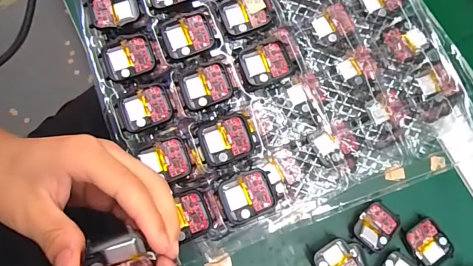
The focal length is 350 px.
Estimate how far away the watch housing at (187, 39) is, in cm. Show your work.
Endpoints: (162, 44), (210, 26)
Real size ≈ 4.6 cm
Apparent size = √((210 − 162)² + (44 − 26)²) = 51 px
Distance from the camera = focal length × real size ÷ apparent size = 350 × 4.6 ÷ 51 = 31.6 cm
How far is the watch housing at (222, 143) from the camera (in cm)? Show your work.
Endpoints: (201, 149), (249, 131)
Real size ≈ 4.4 cm
Apparent size = √((249 − 201)² + (149 − 131)²) = 51 px
Distance from the camera = focal length × real size ÷ apparent size = 350 × 4.4 ÷ 51 = 30.2 cm
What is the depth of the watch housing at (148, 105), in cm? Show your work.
Endpoints: (119, 117), (169, 98)
Real size ≈ 4.6 cm
Apparent size = √((169 − 119)² + (117 − 98)²) = 53 px
Distance from the camera = focal length × real size ÷ apparent size = 350 × 4.6 ÷ 53 = 30.4 cm
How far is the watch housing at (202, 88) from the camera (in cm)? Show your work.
Endpoints: (181, 94), (229, 77)
Real size ≈ 4.4 cm
Apparent size = √((229 − 181)² + (94 − 77)²) = 51 px
Distance from the camera = focal length × real size ÷ apparent size = 350 × 4.4 ÷ 51 = 30.2 cm
